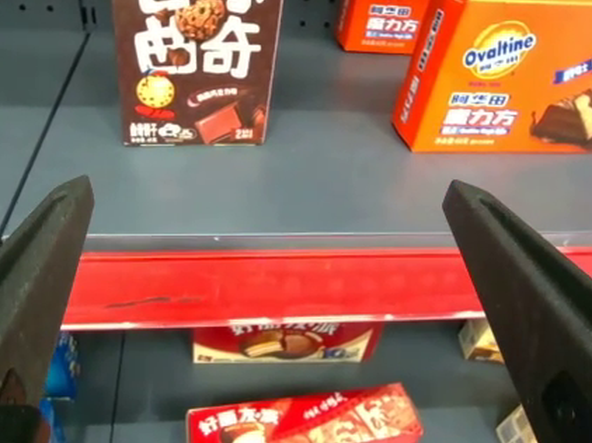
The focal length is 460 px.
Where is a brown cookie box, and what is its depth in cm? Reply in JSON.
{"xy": [199, 46], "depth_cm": 27.2}
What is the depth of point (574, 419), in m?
0.075
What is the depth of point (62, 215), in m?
0.104
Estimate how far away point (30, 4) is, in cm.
43.6
